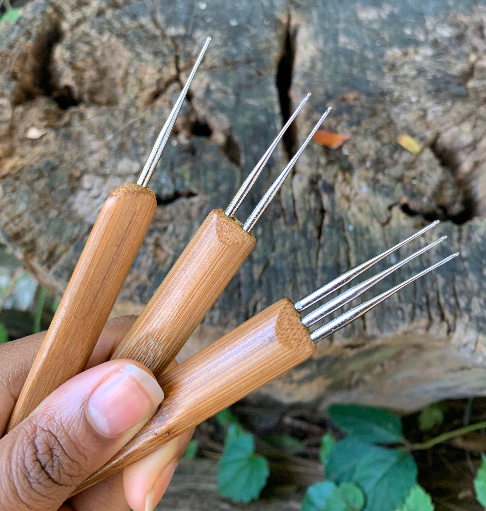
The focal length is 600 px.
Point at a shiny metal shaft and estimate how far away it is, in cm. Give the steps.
Location: (168, 126)
Endpoints: (141, 185), (209, 37)
Size in pixels = sqrt((209 - 141)^2 + (185 - 37)^2) = 163 px
Real size ≈ 3.7 cm
Depth = focal length * real size / size in pixels = 600 * 3.7 / 163 = 13.6 cm
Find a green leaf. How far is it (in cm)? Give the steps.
Location: (367, 423)
Endpoints: (328, 412), (402, 434)
Size in pixels = sqrt((402 - 328)^2 + (434 - 412)^2) = 77 px
Real size ≈ 3.0 cm
Depth = focal length * real size / size in pixels = 600 * 3.0 / 77 = 23.4 cm
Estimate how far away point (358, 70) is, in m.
0.22
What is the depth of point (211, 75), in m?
0.21
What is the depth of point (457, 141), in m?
0.20
